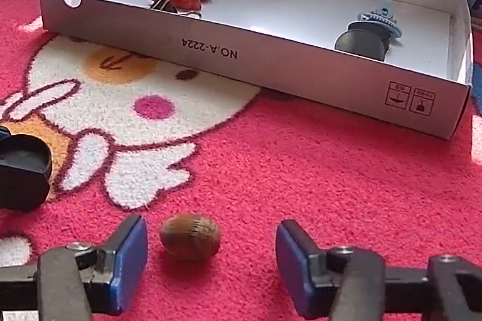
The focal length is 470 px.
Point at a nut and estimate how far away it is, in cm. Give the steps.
Position in the image: (190, 237)
Endpoints: (159, 238), (221, 238)
Size in pixels = 221 − 159 = 62 px
Actual size ≈ 2.2 cm
Distance = focal length × actual size ÷ size in pixels = 470 × 2.2 ÷ 62 = 16.7 cm
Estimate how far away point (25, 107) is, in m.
0.25
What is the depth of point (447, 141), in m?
0.23
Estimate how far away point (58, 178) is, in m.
0.20
